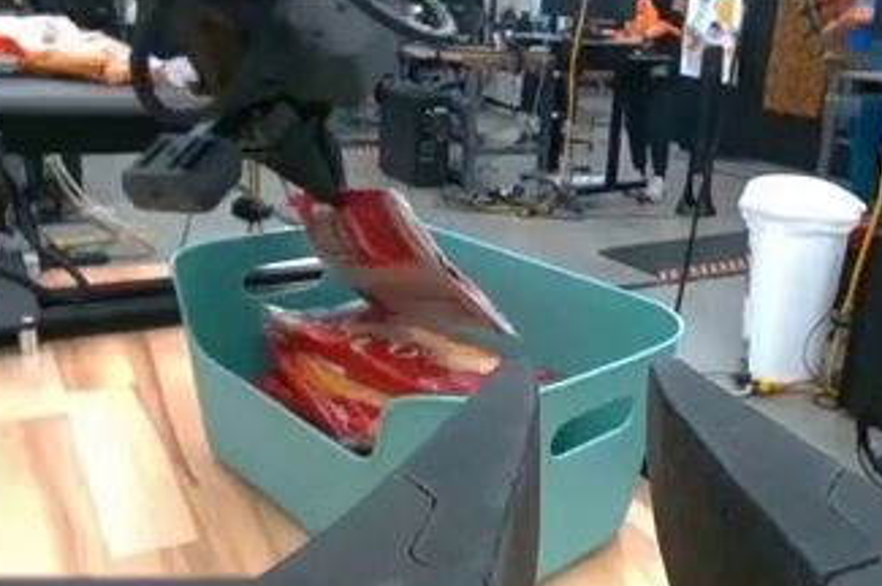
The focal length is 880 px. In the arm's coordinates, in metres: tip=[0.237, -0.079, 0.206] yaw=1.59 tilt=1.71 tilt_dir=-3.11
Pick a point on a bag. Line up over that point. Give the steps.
Bag: at (400, 259)
Where the gripper would land: below the image
Offset right in the image ≈ -0.072 m
Offset up in the image ≈ 0.377 m
Image right, in the arm's axes = (cos(yaw), sin(yaw)) = (cos(1.59), sin(1.59)) = (-0.019, 1.000)
Image up, in the arm's axes = (-sin(yaw), cos(yaw)) = (-1.000, -0.019)
Move = offset right * image right + offset up * image up = -0.072 * (-0.019, 1.000) + 0.377 * (-1.000, -0.019) = (-0.376, -0.079) m
Goal = tip + move = (0.237, -0.079) + (-0.376, -0.079) = (-0.139, -0.158) m
Distance to move = sqrt((-0.376)^2 + (-0.079)^2) = 0.384 m
Lined up to begin with (within 0.02 m)? 0.384 >= 0.02, so no
